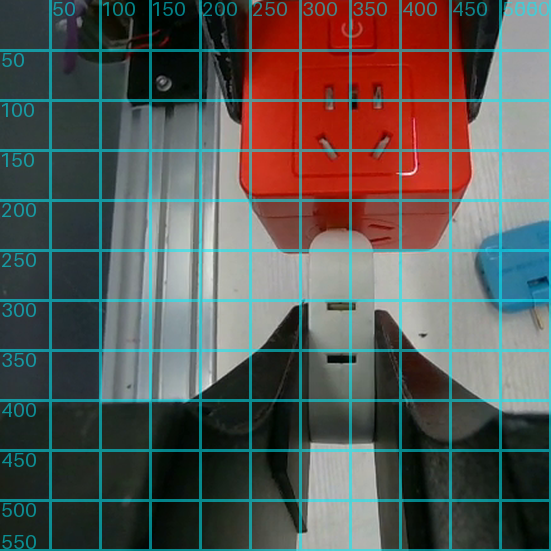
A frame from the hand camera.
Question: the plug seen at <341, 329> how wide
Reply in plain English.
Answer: For the plug seen at <341, 329>, the width is 1.6 cm.

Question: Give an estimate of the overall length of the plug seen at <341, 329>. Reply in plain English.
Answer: The real-world length of the plug seen at <341, 329> comes to approximately 5.3 cm.

